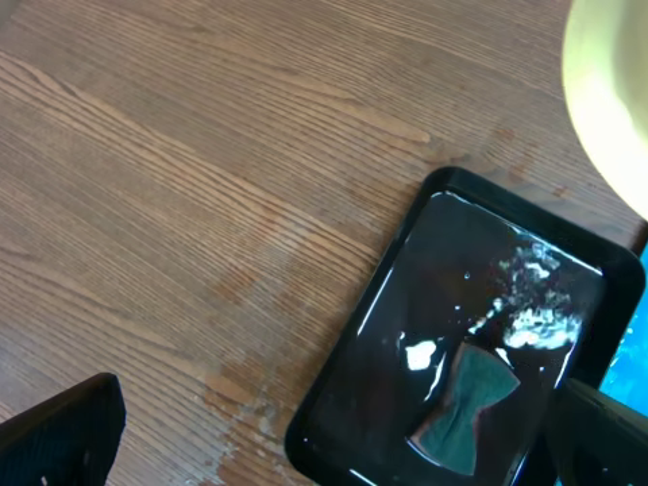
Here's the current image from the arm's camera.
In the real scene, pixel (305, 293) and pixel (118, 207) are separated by 20 cm, point to point.
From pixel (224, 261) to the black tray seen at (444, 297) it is 20 cm.
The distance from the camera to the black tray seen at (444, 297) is 38 cm.
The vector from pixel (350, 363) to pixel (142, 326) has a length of 19 cm.
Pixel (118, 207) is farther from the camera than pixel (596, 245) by 8 cm.
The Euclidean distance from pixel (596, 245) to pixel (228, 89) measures 36 cm.
